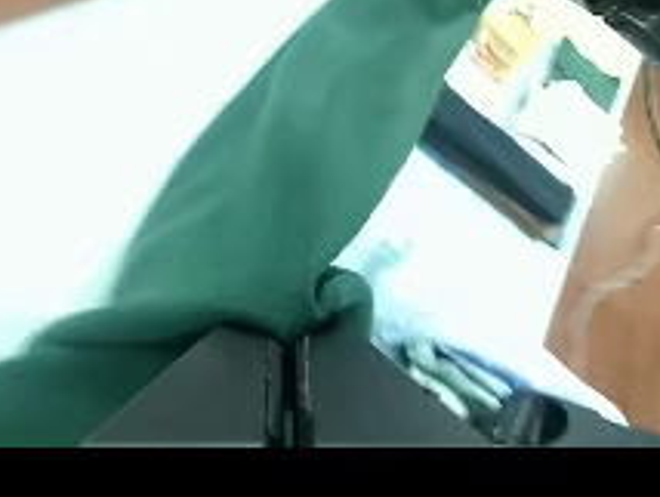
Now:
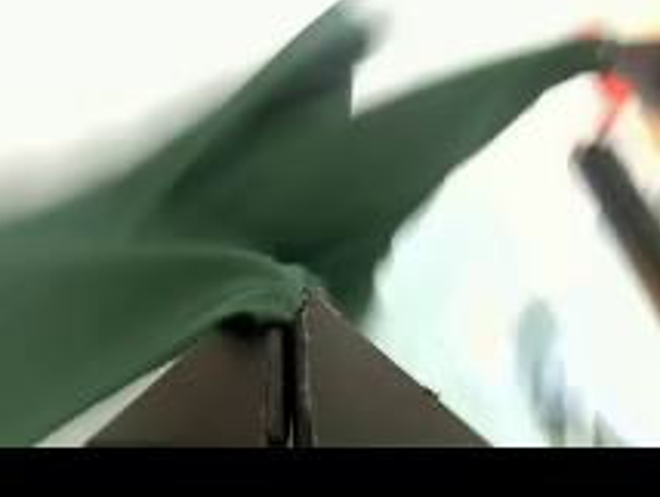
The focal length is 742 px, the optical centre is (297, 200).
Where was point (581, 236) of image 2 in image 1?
[420, 172]
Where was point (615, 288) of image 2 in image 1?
[465, 210]
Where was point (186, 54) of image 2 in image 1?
out of view
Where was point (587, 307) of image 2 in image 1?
[433, 238]
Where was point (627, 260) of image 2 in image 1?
[476, 179]
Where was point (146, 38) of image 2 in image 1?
out of view
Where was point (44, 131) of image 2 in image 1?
out of view
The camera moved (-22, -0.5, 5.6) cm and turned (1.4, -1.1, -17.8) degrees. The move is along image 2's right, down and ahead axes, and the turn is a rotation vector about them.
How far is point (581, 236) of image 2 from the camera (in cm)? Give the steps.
Same point in image 1: (420, 172)
Lens distortion: small
Corrected for the turn = (420, 172) rotated by (-1.4, 1.1, 17.8) degrees = (434, 231)
Shift in x = 434 - 581 = -147 px
Pixels from centre = 434 - 297 = 137 px
Depth = (focal length * move right - pixels from centre * move ahead) / shift = (742 * (-22) - 137 * 5.6) / (-147) = (-16324 - 767.2) / (-147) = -17091.2 / (-147) = 116.3 cm
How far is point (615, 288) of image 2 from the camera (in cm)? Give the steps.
Same point in image 1: (465, 210)
Lens distortion: small
Corrected for the turn = (465, 210) rotated by (-1.4, 1.1, 17.8) degrees = (466, 281)
Shift in x = 466 - 615 = -149 px
Pixels from centre = 466 - 297 = 169 px
Depth = (focal length * move right - pixels from centre * move ahead) / shift = (742 * (-22) - 169 * 5.6) / (-149) = (-16324 - 946.4) / (-149) = -17270.4 / (-149) = 115.9 cm
